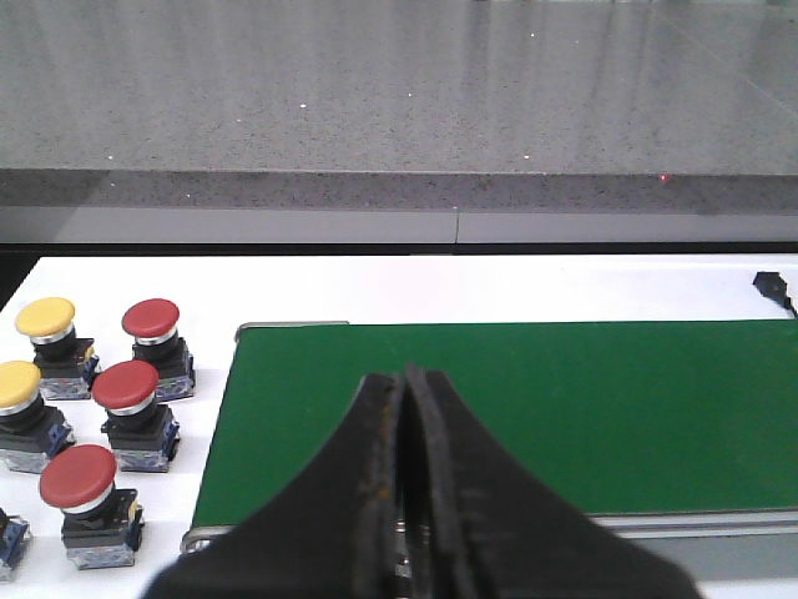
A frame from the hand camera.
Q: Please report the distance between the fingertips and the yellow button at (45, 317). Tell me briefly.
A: Something like 39.8 cm.
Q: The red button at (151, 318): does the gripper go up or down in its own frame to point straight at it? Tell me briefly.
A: You'd move down.
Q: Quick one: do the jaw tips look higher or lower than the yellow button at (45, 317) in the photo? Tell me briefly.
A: The jaw tips are lower in the photo.
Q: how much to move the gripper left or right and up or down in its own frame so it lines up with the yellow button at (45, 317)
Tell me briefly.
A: Move the gripper 24.1 cm left and 10.7 cm down.
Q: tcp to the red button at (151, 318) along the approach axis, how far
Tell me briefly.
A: 29.7 cm more.
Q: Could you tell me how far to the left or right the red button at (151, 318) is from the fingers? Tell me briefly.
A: 16.9 cm left.
